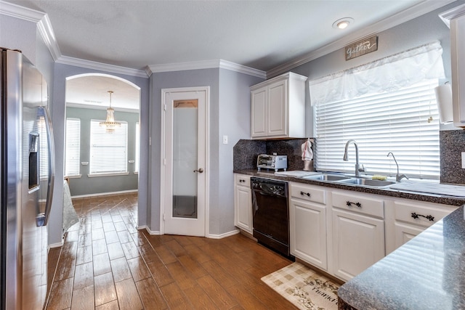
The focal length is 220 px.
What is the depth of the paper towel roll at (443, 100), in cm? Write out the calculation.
Edges: (442, 84), (447, 123)
Actual span ≈ 29.2 cm
Apparent span = √((447 − 442)² + (123 − 84)²) = 39 px
Distance = focal length × actual span ÷ apparent span = 220 × 29.2 ÷ 39 = 164.7 cm
